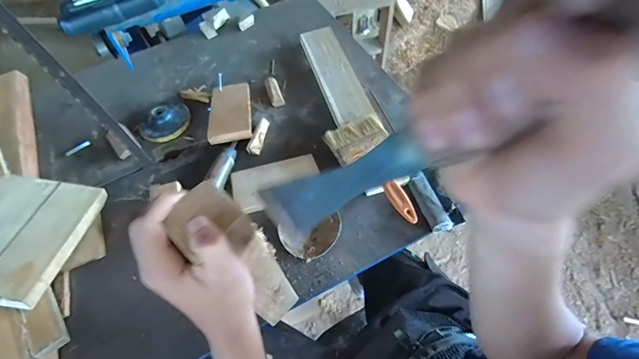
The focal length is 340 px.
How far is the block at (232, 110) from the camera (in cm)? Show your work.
Edge pixels: (229, 84), (229, 142)
Physical span ≈ 10.2 cm
Span in pixels = 142 − 84 = 58 px
Distance = focal length × physical span / span in pixels = 340 × 10.2 / 58 = 59.8 cm
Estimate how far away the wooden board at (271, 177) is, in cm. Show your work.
Edge pixels: (232, 192), (319, 171)
Physical span ≈ 13.8 cm
Span in pixels = √((319 − 232)² + (192 − 171)²) = 89 px
Distance = focal length × physical span / span in pixels = 340 × 13.8 / 89 = 52.7 cm
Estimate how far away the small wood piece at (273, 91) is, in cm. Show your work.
Edge pixels: (268, 76), (279, 106)
Physical span ≈ 6.0 cm
Span in pixels = √((279 − 268)² + (106 − 76)²) = 32 px
Distance = focal length × physical span / span in pixels = 340 × 6.0 / 32 = 63.8 cm
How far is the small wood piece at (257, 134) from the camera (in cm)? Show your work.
Edge pixels: (266, 119), (251, 154)
Physical span ≈ 6.6 cm
Span in pixels = √((266 − 251)² + (154 − 119)²) = 38 px
Distance = focal length × physical span / span in pixels = 340 × 6.6 / 38 = 59.1 cm
